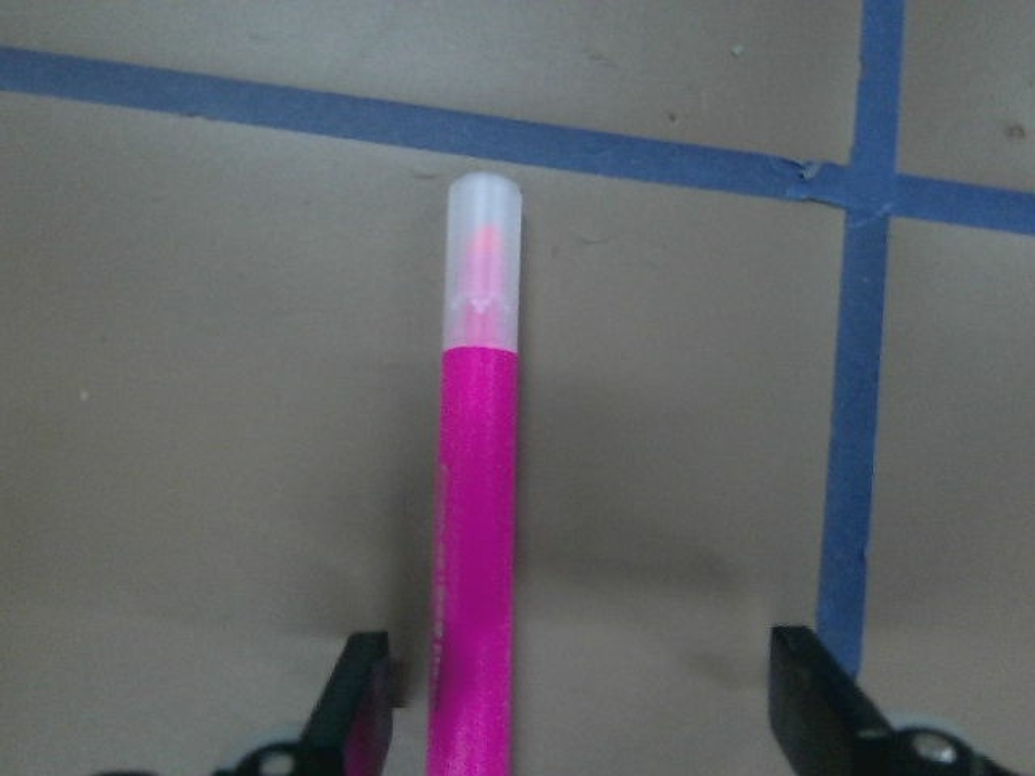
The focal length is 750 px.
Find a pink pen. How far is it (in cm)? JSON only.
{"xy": [469, 723], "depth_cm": 14.2}
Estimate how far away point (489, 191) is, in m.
0.157
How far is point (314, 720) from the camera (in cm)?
11.7
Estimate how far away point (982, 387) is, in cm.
16.2
